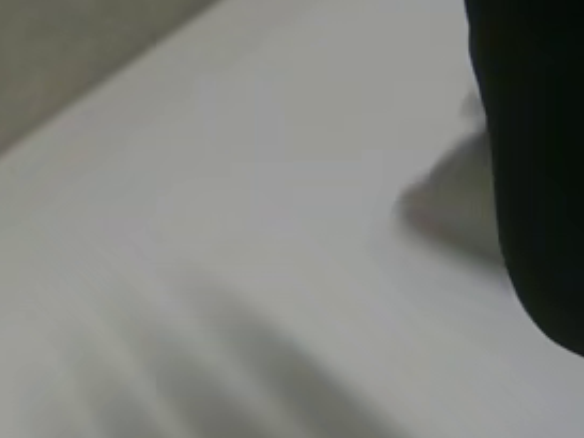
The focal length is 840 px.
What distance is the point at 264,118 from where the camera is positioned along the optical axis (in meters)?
0.464

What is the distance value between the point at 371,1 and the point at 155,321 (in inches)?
10.95

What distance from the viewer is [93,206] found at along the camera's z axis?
1.566ft

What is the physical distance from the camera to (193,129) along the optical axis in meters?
0.498

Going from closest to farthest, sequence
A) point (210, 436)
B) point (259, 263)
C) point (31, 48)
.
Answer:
1. point (210, 436)
2. point (259, 263)
3. point (31, 48)

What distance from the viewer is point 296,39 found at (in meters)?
0.542

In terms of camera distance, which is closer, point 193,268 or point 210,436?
point 210,436

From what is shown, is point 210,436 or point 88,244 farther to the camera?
point 88,244

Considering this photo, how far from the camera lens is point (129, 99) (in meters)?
0.616

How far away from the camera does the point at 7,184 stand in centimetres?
59.0

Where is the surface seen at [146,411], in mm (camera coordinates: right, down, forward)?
(-52, 68, 297)

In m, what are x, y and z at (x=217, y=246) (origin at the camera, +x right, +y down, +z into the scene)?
(-0.034, 0.012, 0.372)

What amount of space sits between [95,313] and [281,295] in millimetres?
101

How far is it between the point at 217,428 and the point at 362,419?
0.052m

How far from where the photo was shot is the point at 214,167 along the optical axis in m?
0.443

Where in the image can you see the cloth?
(478, 197)

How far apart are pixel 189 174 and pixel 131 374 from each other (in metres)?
0.155

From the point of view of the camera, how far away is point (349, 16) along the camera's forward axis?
52.5cm
